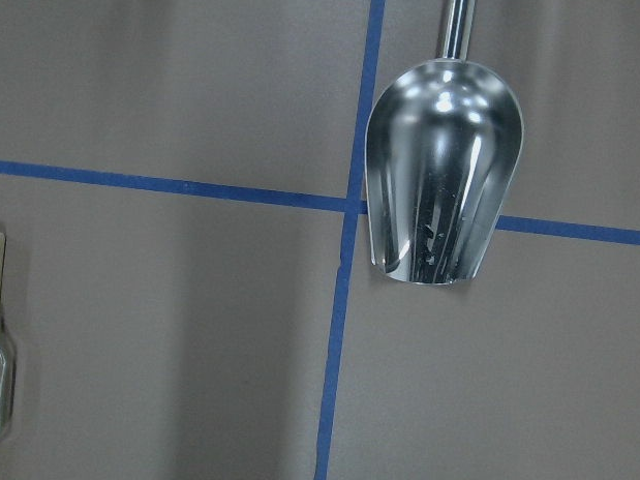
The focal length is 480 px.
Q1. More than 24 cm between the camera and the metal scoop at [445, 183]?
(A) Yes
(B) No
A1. A

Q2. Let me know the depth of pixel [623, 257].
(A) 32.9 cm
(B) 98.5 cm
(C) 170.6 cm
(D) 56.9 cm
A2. A

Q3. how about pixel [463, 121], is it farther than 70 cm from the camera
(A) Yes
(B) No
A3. B

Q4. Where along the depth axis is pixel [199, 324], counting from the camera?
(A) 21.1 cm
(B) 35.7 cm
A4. B

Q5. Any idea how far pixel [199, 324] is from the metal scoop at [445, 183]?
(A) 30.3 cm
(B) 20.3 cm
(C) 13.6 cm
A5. B

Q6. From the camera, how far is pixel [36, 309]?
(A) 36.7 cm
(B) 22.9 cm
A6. A

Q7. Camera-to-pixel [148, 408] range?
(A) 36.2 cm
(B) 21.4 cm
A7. A

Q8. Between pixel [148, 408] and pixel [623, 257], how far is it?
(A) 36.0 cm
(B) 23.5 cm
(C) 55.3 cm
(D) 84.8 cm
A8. A

